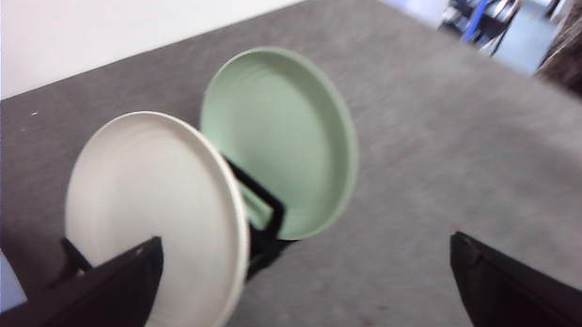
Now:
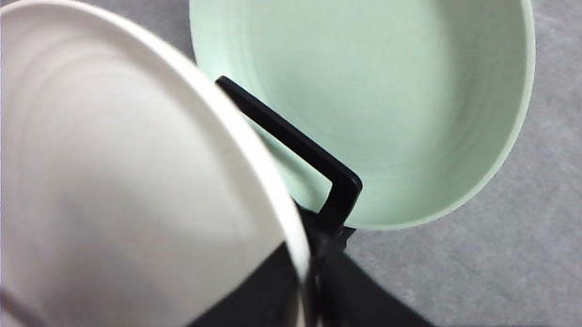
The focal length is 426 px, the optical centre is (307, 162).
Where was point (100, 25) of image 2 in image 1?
[170, 122]
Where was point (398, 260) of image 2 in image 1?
[313, 266]
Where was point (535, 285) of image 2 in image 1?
[395, 285]
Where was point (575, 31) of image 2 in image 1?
[448, 140]
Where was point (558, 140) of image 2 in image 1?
[424, 204]
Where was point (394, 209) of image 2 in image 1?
[306, 226]
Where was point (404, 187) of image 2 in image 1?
[311, 214]
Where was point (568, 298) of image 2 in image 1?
[415, 294]
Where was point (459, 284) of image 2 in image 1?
[348, 281]
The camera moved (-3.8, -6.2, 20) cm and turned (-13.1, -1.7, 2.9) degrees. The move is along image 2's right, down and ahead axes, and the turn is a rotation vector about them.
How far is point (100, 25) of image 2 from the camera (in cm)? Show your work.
Match in image 1: (170, 122)
Lens distortion: small
With the camera's turn undone = (170, 122) rotated by (13.1, 1.7, -2.9) degrees = (173, 28)
Disparity in x = 173 - 100 = 73 px
Pixels from centre = 173 - 307 = -134 px
Depth = (focal length * move right - pixels from centre * move ahead) / disparity = (426 * (-3.8) - (-134) * 20) / 73 = (-1618.8 - (-2680)) / 73 = 1061.2 / 73 = 14.5 cm
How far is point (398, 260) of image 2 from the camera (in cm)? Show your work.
Match in image 1: (313, 266)
Lens distortion: small
With the camera's turn undone = (313, 266) rotated by (13.1, 1.7, -2.9) degrees = (328, 166)
Disparity in y = 166 - 260 = -94 px
Pixels from centre = 166 - 162 = 4 px
Depth = (focal length * move down - pixels from centre * move ahead) / disparity = (426 * (-6.2) - 4 * 20) / (-94) = (-2641.2 - 80) / (-94) = -2721.2 / (-94) = 28.9 cm
